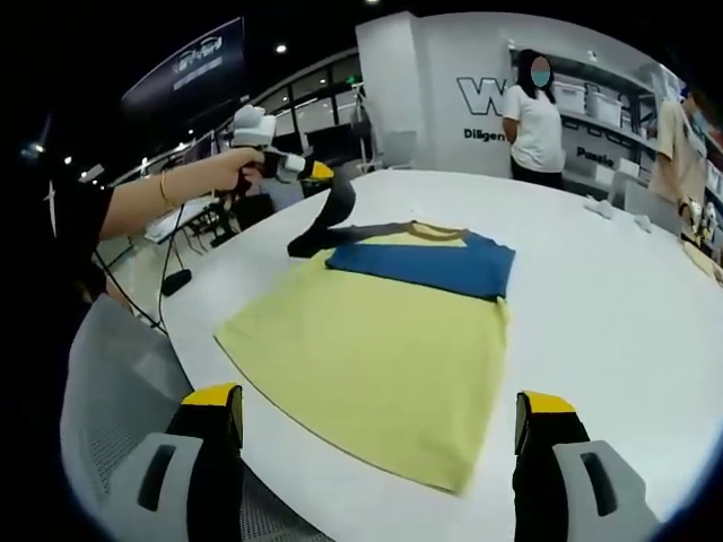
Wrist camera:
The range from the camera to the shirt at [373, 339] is 0.27 meters.
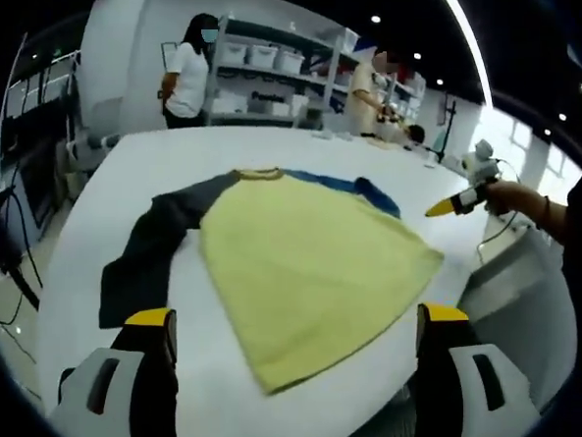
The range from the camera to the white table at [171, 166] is 0.48 meters.
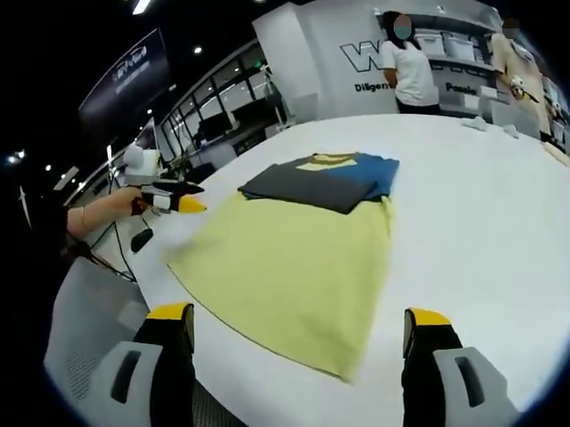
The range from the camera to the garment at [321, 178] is 0.37 meters.
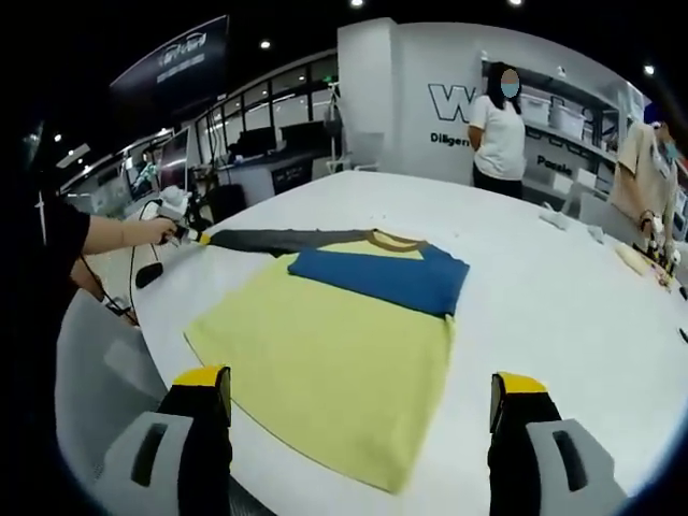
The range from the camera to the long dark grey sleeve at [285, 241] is 0.51 meters.
